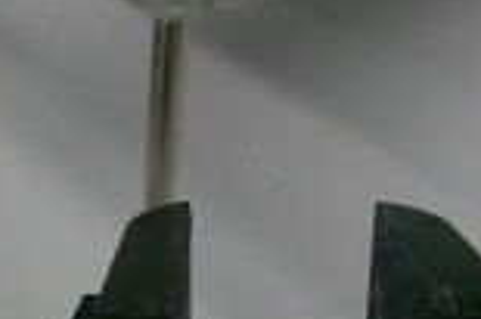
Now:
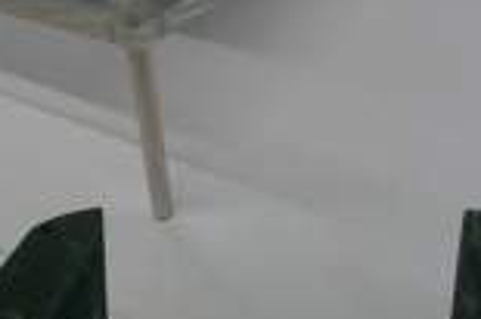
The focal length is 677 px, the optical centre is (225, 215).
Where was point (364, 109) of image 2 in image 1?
out of view
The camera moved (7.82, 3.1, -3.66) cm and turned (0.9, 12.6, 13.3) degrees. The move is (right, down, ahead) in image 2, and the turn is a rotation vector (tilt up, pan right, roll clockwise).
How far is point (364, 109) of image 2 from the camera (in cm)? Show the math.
Same point in image 1: out of view, so can't triangulate
Estimated depth: about 21.3 cm
